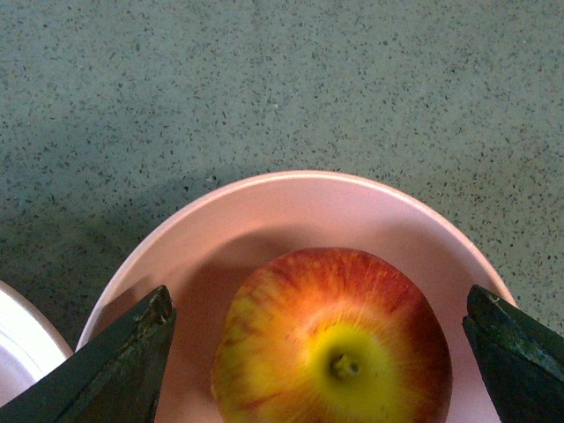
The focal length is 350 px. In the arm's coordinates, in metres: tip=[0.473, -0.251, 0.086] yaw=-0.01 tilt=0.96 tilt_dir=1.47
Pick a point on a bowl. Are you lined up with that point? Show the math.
Bowl: pixel (256, 219)
Going straight down, the gripper lands at: (312, 290)
Gap right in the image ≈ -0.016 m
Gap up in the image ≈ 0.028 m
Image right, in the arm's axes = (cos(yaw), sin(yaw)) = (cos(-0.01), sin(-0.01)) = (1.000, -0.010)
Image up, in the arm's axes = (-sin(yaw), cos(yaw)) = (0.010, 1.000)
Move = gap right × image right + gap up × image up = -0.016 × (1.000, -0.010) + 0.028 × (0.010, 1.000) = (-0.016, 0.028) m
Target = tip + move = (0.473, -0.251) + (-0.016, 0.028) = (0.457, -0.223) m
Distance to move = √((-0.016)² + 0.028²) = 0.032 m
Lined up (within 0.02 m)? 0.032 ≥ 0.02, so no
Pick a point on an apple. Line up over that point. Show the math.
Apple: pixel (333, 339)
Going straight down, the gripper lands at: (312, 290)
Gap right in the image ≈ 0.003 m
Gap up in the image ≈ -0.014 m
Image right, in the arm's axes = (cos(yaw), sin(yaw)) = (cos(-0.01), sin(-0.01)) = (1.000, -0.010)
Image up, in the arm's axes = (-sin(yaw), cos(yaw)) = (0.010, 1.000)
Move = gap right × image right + gap up × image up = 0.003 × (1.000, -0.010) + (-0.014) × (0.010, 1.000) = (0.003, -0.014) m
Target = tip + move = (0.473, -0.251) + (0.003, -0.014) = (0.476, -0.265) m
Distance to move = √(0.003² + (-0.014)²) = 0.014 m
Lined up to begin with (within 0.02 m)? 0.014 < 0.02, so yes
